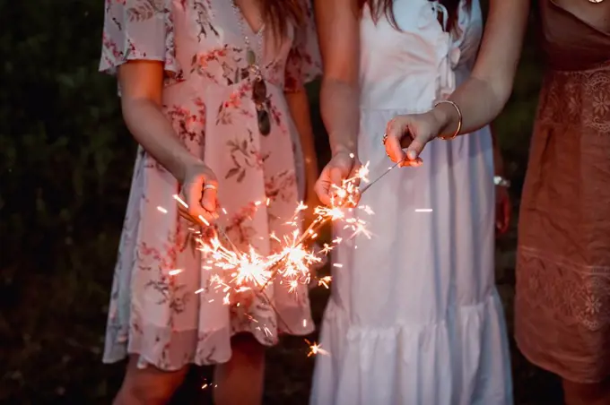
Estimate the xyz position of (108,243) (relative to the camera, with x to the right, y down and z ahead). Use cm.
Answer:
(-72, 15, 262)

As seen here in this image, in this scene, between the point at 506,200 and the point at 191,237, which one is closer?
the point at 191,237

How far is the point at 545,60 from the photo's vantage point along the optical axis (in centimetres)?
126

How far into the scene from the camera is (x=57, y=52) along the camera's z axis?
2.62 m

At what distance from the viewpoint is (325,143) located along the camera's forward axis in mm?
2609

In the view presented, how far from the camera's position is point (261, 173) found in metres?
1.20

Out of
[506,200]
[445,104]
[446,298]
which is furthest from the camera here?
[506,200]

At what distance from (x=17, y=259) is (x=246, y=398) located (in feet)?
5.07

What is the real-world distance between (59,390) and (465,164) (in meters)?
1.41

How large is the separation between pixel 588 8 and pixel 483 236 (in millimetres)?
412

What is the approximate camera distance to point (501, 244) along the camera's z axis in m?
2.71

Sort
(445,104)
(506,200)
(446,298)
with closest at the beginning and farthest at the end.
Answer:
(445,104) → (446,298) → (506,200)

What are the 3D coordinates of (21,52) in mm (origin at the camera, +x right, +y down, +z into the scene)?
(-1023, -543, 2572)

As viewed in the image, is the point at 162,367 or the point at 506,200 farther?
the point at 506,200

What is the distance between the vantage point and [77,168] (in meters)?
2.62

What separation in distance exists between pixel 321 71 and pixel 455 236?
15.6 inches

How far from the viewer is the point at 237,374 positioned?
1327 mm

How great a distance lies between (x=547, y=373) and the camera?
210 centimetres

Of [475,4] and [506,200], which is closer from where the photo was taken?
[475,4]

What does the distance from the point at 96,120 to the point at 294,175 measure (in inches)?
61.9

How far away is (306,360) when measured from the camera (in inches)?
88.7

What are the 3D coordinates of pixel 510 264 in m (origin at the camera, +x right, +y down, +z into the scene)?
(0.77, 0.23, 2.65)

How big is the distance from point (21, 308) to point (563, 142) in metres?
1.96
